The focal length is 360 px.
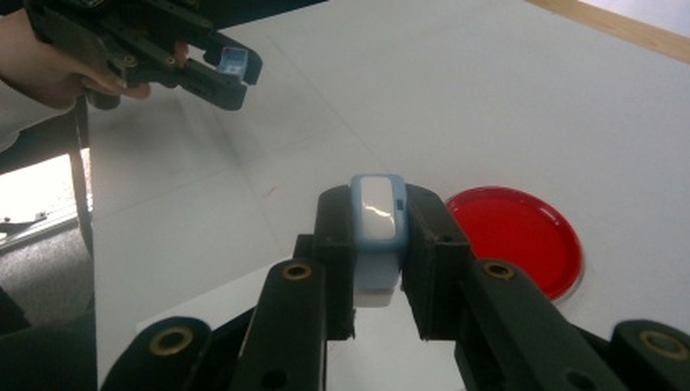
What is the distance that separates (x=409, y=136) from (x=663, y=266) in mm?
173

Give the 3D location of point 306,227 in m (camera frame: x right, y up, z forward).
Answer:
(-0.024, -0.021, 0.227)

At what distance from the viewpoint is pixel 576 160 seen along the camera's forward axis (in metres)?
0.249

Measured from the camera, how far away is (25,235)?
1056 mm

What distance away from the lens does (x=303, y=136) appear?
0.288m

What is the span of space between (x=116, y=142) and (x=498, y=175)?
0.308m

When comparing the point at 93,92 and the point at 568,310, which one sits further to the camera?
the point at 93,92

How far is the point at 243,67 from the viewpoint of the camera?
23.5 cm

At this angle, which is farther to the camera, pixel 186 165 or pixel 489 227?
pixel 186 165

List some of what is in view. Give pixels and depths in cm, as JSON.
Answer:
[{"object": "blue-and-white block", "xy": [375, 233], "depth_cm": 8.8}, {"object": "red dish", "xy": [515, 237], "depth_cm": 19.6}]

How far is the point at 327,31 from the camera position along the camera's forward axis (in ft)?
1.336

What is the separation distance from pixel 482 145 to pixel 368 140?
86 millimetres

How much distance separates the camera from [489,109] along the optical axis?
0.293 metres

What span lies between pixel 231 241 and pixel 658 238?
0.832ft

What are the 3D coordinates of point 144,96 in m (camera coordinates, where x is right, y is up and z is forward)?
(-0.135, 0.066, 0.237)

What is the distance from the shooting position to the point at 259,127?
0.982 feet

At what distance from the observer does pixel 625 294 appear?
18.3cm

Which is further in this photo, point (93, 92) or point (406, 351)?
point (93, 92)
